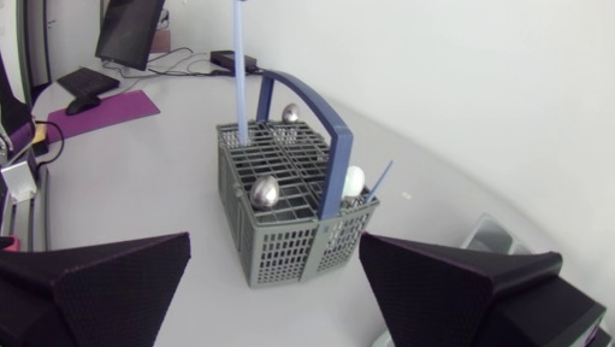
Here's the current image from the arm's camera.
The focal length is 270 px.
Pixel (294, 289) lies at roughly 323 millimetres from the camera.
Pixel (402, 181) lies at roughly 586 millimetres from the camera.
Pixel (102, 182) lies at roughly 397 millimetres from the camera.
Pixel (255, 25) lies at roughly 1131 millimetres from the camera.
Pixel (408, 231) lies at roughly 451 millimetres from the camera.
